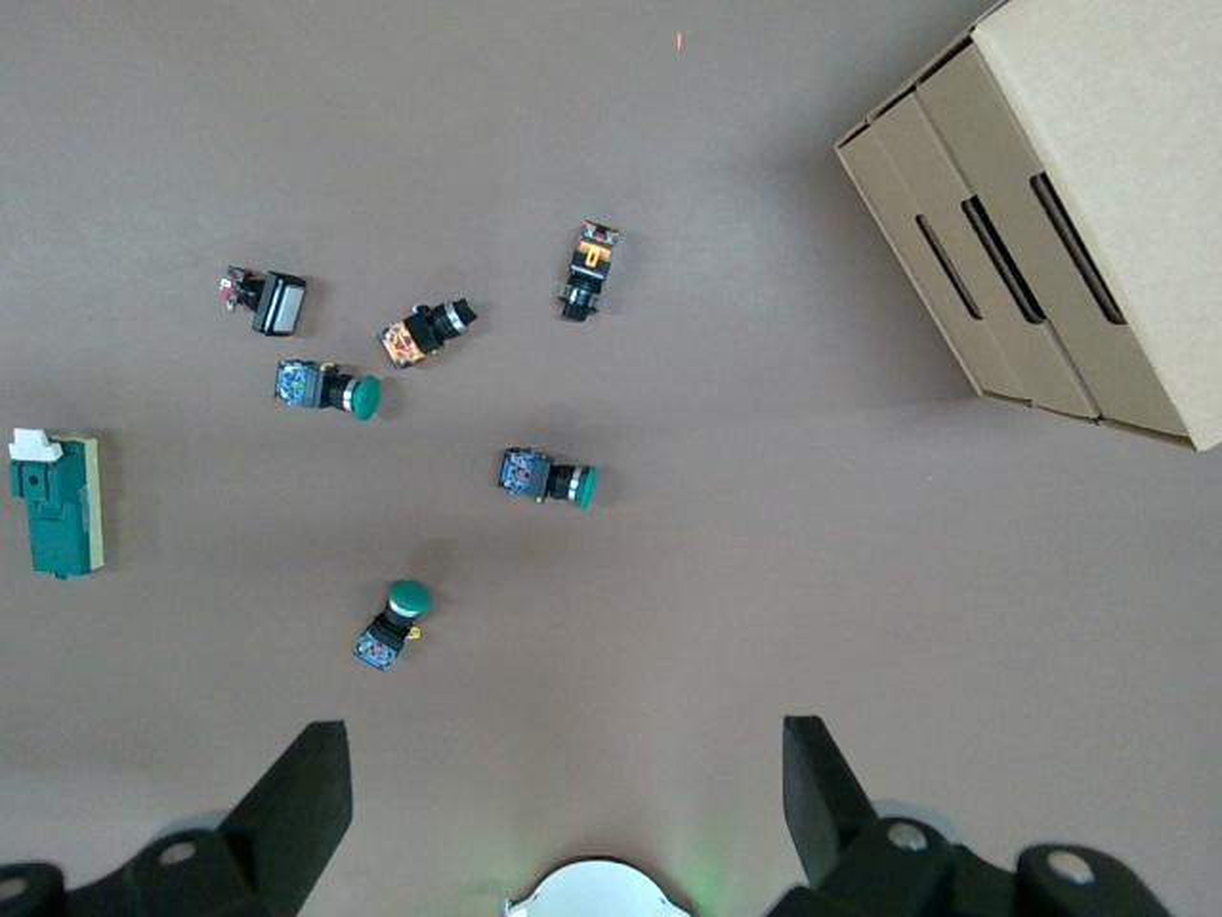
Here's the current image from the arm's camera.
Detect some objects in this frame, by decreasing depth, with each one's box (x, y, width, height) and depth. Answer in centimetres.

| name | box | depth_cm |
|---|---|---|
| small electronic component | [355, 581, 77, 90] | 65.3 |
| small electronic component | [498, 447, 100, 63] | 61.9 |
| small electronic component | [8, 428, 97, 151] | 61.5 |
| small electronic component | [275, 359, 105, 61] | 60.8 |
| small electronic component | [378, 298, 99, 71] | 60.0 |
| small electronic component | [220, 266, 87, 70] | 59.3 |
| small electronic component | [558, 220, 63, 101] | 57.8 |
| beige drawer cabinet | [836, 0, 386, 449] | 36.1 |

